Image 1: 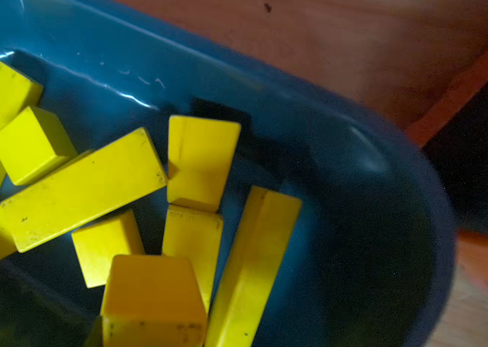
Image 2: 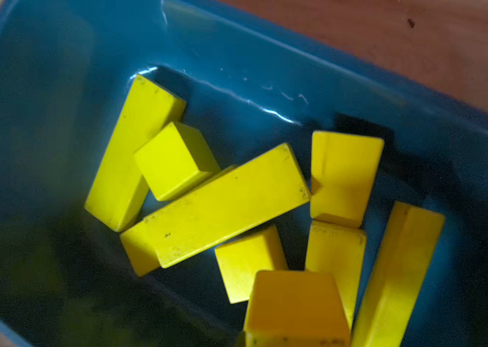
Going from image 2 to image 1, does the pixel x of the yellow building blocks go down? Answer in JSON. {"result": "yes"}
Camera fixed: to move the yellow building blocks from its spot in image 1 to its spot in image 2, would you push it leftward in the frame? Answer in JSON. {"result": "no"}
